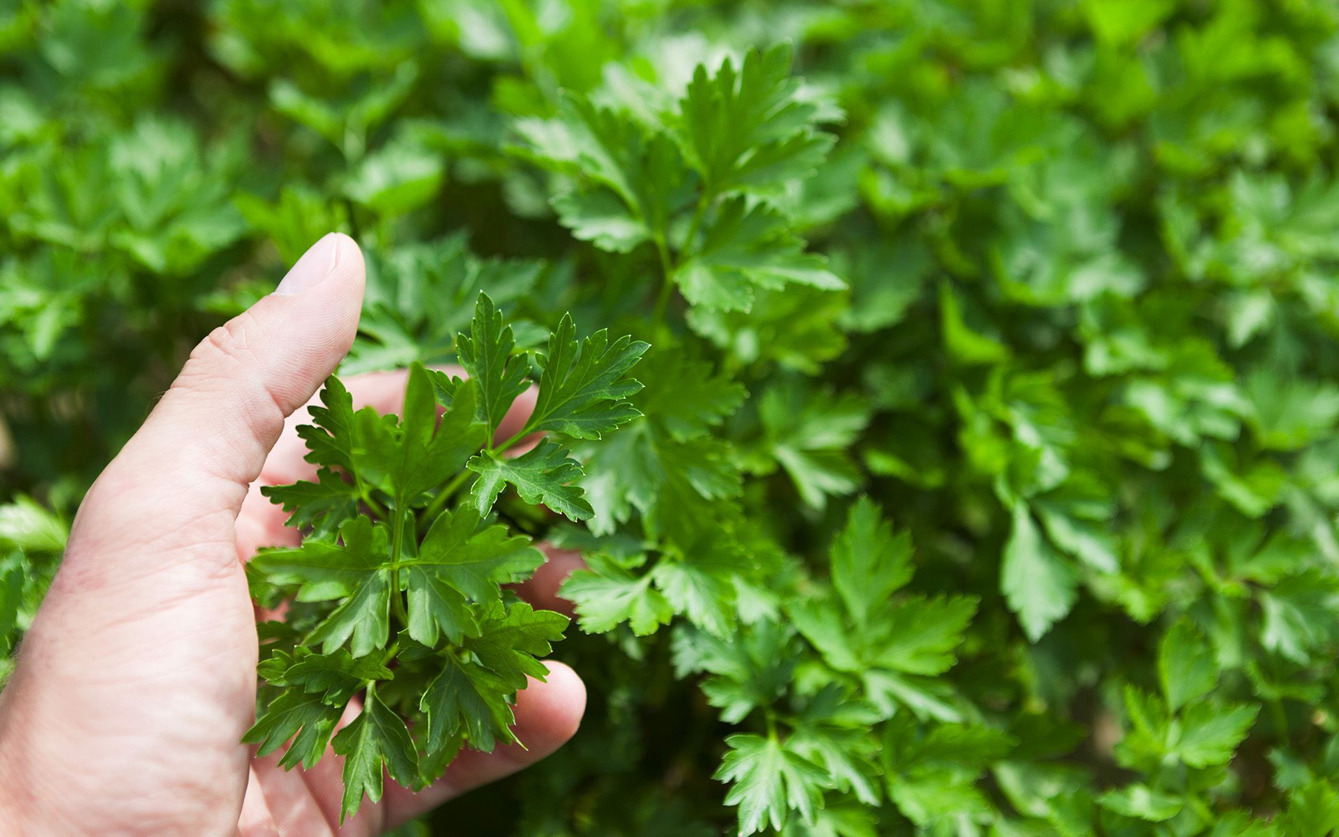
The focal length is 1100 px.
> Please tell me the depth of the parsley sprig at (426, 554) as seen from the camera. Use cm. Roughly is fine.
20 cm.
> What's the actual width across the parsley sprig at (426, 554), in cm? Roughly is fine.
6 cm.
